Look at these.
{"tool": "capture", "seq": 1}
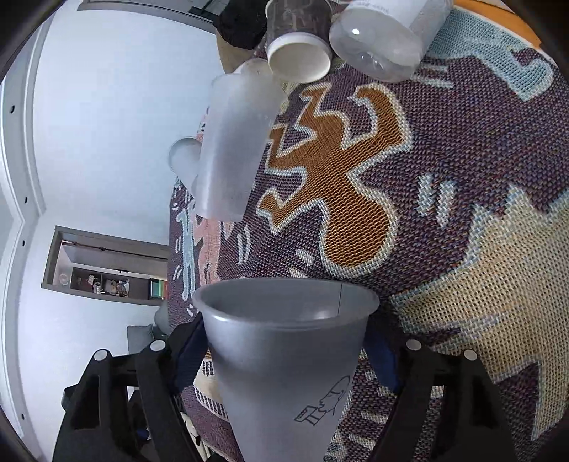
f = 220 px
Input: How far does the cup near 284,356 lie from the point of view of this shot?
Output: 6.6 centimeters
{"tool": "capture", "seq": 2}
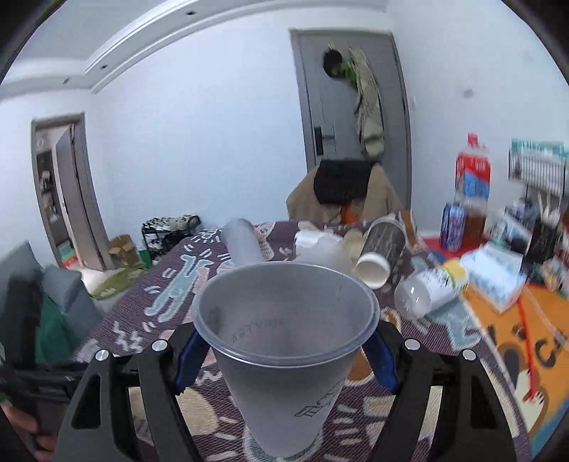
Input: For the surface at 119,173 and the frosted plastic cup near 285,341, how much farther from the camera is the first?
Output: 169.4 centimeters
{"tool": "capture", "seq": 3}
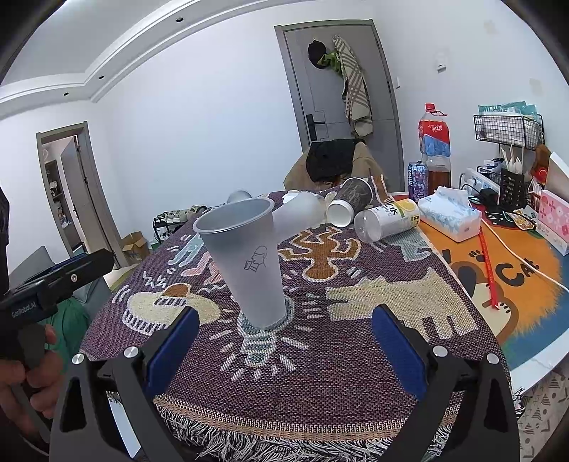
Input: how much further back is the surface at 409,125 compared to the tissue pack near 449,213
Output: 98.6 centimeters
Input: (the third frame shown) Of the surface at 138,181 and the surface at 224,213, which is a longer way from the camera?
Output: the surface at 138,181
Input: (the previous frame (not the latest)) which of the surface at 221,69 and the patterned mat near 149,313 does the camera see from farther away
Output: the surface at 221,69
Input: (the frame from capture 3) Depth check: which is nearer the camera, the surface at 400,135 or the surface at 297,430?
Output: the surface at 297,430
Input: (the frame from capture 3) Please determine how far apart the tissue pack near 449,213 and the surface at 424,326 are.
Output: 26.4 centimeters
